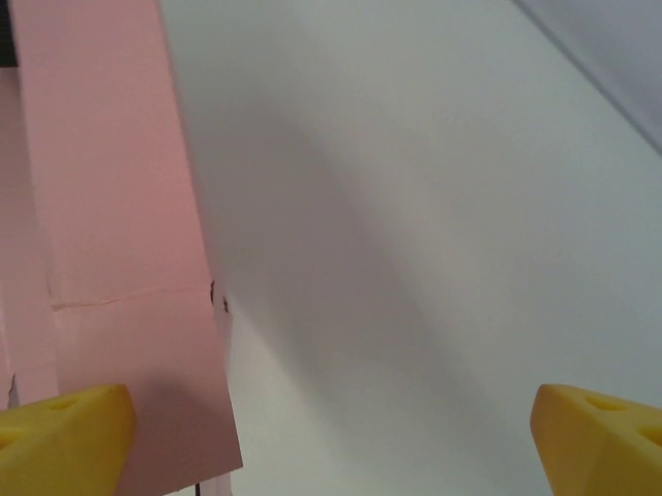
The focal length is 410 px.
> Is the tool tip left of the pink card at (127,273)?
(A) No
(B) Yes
(A) No
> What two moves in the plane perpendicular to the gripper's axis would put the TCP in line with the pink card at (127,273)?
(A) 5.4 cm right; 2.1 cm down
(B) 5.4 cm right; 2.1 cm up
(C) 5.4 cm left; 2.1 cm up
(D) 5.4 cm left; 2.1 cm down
(C) 5.4 cm left; 2.1 cm up
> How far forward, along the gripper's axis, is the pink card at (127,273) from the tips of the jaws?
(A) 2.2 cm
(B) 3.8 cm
(A) 2.2 cm
